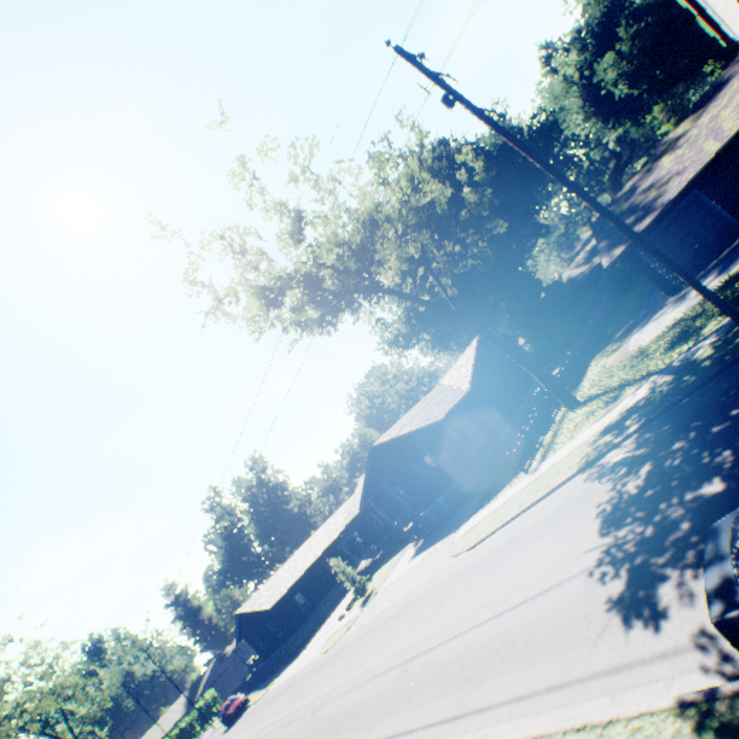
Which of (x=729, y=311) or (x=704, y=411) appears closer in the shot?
(x=704, y=411)

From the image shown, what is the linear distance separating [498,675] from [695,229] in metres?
21.9

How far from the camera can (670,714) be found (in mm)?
4781

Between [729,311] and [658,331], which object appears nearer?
[729,311]

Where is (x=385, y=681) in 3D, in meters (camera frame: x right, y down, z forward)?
(0.56, 10.08, 14.02)

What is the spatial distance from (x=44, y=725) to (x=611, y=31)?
109 meters

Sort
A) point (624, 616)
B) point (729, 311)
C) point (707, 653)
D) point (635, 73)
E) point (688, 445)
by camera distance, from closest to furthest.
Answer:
point (707, 653), point (624, 616), point (688, 445), point (729, 311), point (635, 73)

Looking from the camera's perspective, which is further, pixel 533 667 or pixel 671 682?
pixel 533 667

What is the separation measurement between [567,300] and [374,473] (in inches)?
1286

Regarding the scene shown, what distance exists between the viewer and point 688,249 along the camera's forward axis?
70.3 ft

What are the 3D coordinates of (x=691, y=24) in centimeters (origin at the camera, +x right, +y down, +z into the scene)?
(2901, -3074, 4135)

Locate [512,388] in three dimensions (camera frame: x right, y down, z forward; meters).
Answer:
(10.65, 1.50, 33.01)

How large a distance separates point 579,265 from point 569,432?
142 feet

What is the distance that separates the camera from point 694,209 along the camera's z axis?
20.8m

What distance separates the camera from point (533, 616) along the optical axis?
30.6ft

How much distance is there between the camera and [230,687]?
71.8 meters

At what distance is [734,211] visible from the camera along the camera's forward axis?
20.0 meters

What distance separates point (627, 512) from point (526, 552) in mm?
3912

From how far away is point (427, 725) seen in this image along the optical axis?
9.56 metres

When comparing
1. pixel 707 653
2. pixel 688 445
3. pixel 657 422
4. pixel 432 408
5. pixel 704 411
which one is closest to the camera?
pixel 707 653

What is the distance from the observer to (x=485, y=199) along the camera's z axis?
24144mm

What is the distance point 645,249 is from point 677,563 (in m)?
7.94

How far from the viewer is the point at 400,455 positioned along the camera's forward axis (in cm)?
2963
